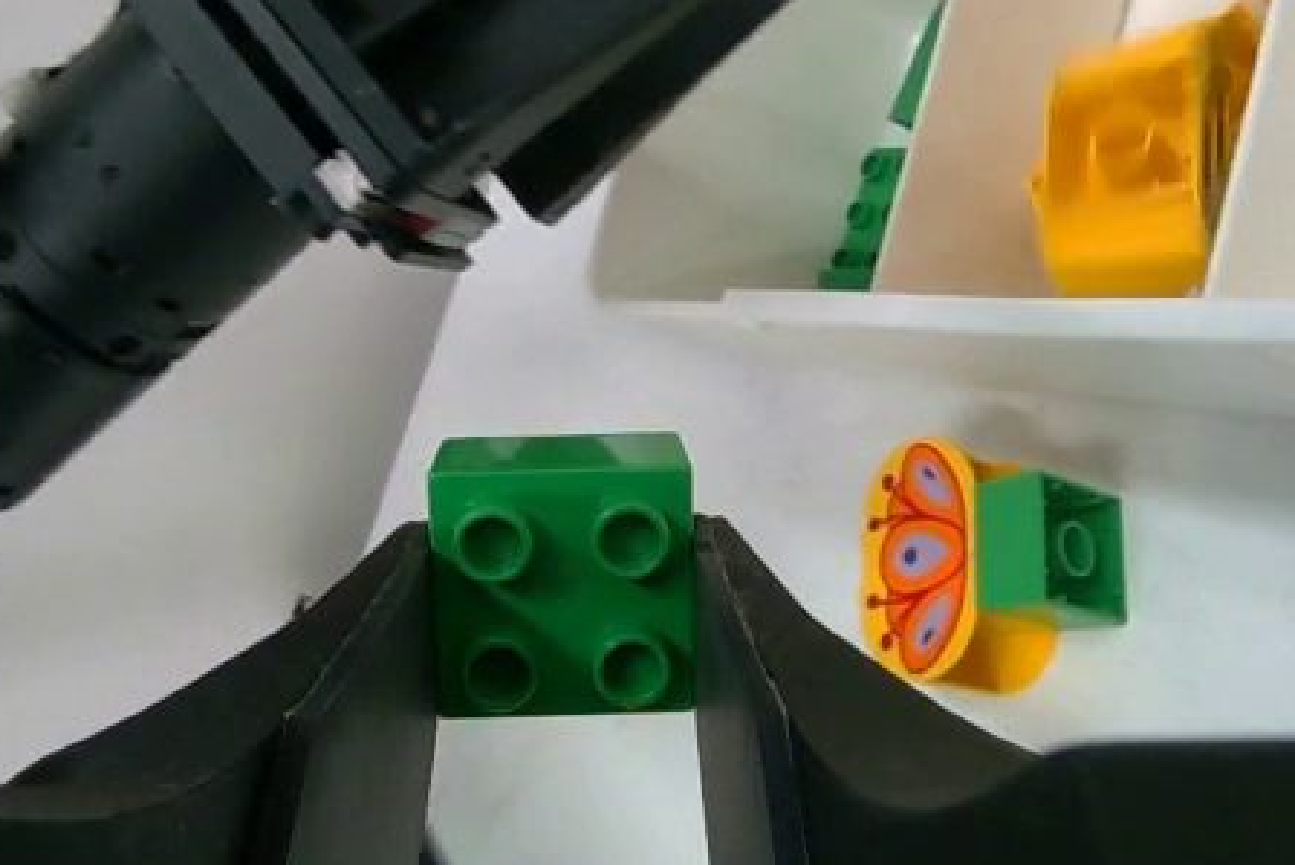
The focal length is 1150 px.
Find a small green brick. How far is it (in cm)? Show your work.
Position in the image: (1050, 533)
Opposite edges: (978, 549), (1123, 549)
Apparent size = 1123 - 978 = 145 px
Real size ≈ 3.6 cm
Distance from the camera = focal length × real size / apparent size = 1150 × 3.6 / 145 = 28.6 cm
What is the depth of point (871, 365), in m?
0.341
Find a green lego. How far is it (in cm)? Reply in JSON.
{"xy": [562, 536], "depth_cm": 13.3}
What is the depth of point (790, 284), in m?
0.374
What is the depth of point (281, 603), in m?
0.788
